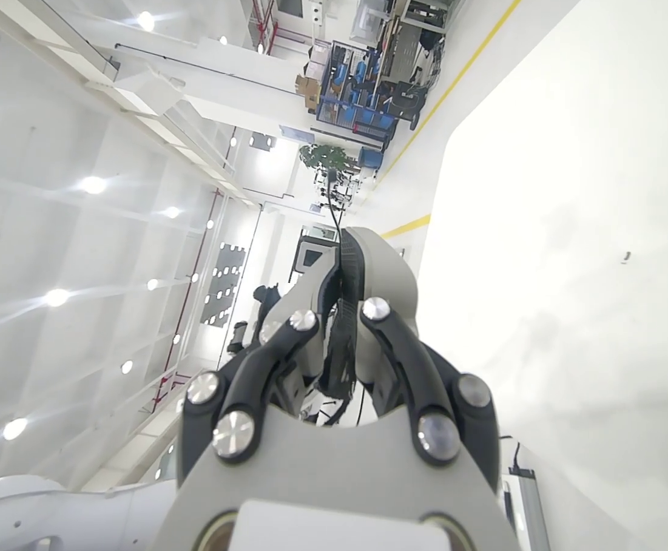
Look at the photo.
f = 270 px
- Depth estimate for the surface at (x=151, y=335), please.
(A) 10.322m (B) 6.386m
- B
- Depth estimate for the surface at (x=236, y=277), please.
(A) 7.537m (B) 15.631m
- A
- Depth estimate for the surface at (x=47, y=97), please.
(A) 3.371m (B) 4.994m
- A
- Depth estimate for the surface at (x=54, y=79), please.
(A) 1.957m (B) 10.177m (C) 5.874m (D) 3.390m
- D
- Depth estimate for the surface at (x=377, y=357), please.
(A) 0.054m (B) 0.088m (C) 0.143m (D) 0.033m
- B
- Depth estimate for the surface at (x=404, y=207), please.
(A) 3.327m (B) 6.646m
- A
